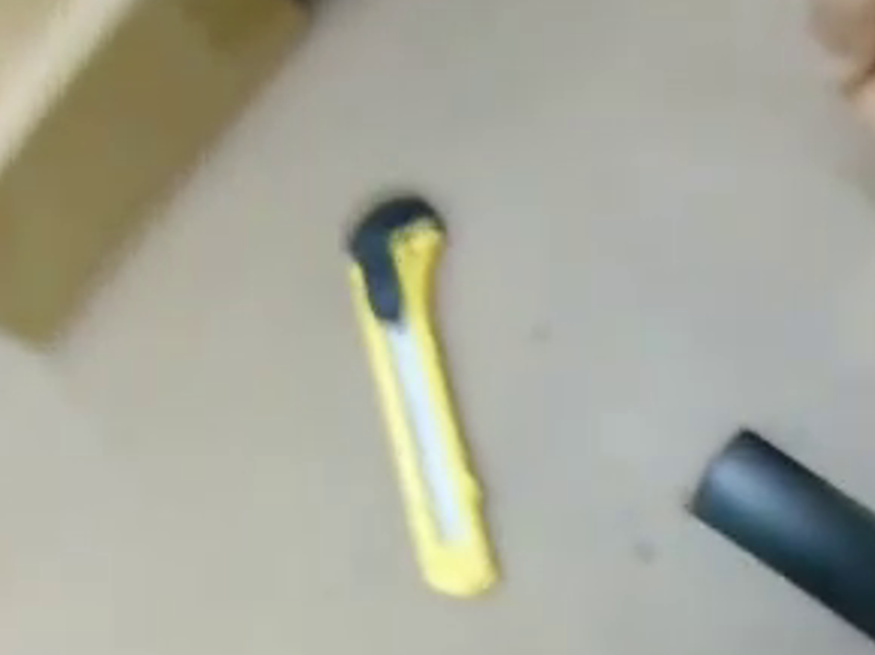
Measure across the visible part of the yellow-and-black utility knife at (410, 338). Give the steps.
Physical span: about 14.1 cm
Edge pixels: (390, 201), (449, 592)
Apparent span = sqrt((449 - 390)^2 + (592 - 201)^2) = 395 px
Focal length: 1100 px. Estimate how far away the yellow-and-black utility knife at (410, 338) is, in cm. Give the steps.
Depth = focal length * physical span / apparent span = 1100 * 14.1 / 395 = 39.3 cm
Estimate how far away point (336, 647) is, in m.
0.384
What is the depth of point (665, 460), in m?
0.352
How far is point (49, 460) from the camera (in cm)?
43.8
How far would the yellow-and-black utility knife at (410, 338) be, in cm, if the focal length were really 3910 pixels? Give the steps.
Depth = focal length * physical span / apparent span = 3910 * 14.1 / 395 = 139.6 cm
